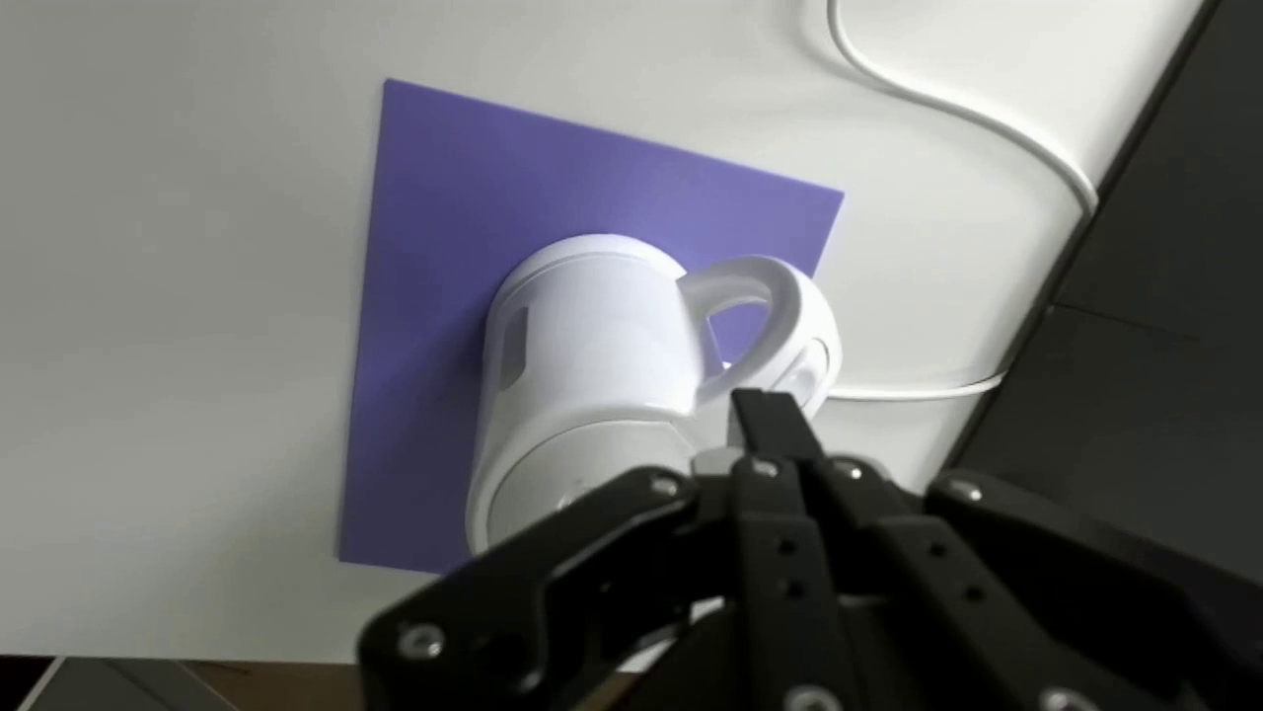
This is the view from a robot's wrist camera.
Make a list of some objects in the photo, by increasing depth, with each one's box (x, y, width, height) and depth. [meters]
white electric kettle: [467, 235, 375, 318], 0.293 m
purple square mat: [339, 80, 504, 493], 0.400 m

